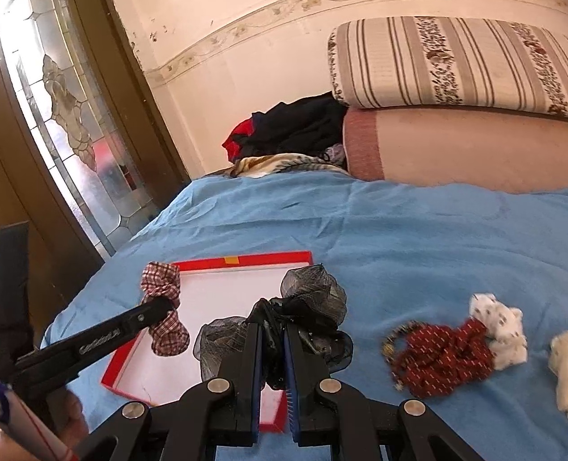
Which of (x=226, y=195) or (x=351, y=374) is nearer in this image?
(x=351, y=374)

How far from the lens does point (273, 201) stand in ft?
2.146

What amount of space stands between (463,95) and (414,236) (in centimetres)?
33.6

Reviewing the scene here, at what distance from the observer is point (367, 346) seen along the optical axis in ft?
0.925

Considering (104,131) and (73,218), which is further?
(104,131)

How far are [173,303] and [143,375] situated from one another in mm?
189

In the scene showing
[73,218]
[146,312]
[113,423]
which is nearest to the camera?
[113,423]

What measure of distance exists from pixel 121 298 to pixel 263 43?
37.34 inches

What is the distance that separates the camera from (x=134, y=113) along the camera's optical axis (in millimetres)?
1043

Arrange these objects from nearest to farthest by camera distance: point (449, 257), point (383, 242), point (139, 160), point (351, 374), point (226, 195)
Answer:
point (351, 374) → point (449, 257) → point (383, 242) → point (226, 195) → point (139, 160)

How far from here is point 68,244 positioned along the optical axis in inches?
32.04

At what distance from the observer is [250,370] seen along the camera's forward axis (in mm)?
79

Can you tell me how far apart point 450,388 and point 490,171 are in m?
0.518

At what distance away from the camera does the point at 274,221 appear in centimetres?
55.9

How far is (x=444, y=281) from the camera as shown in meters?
0.318

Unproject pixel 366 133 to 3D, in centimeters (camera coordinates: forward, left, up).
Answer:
(63.3, -20.6, 24.3)

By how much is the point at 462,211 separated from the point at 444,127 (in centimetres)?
21.8

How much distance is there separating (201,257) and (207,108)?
87.0cm

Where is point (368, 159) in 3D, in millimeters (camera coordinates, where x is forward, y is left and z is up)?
(649, -211, 180)

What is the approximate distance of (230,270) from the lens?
1.501 feet

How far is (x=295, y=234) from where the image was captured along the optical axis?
519mm

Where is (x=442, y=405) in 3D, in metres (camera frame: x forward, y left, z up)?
(0.193, -0.158, -0.163)
